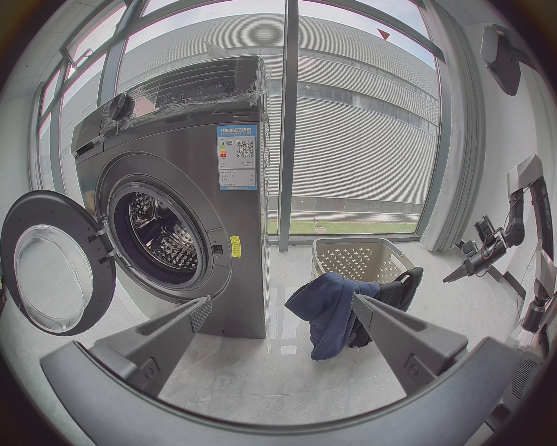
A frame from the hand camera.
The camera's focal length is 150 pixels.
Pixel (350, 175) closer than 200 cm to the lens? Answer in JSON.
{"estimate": true}
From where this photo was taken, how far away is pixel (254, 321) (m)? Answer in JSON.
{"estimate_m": 0.450}
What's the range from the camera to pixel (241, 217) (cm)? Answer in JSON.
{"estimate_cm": 28.3}
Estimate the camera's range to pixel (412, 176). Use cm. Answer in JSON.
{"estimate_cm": 104.4}
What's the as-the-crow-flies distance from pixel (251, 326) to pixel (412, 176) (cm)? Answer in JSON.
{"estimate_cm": 163.8}
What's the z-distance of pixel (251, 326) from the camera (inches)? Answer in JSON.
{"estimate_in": 18.4}
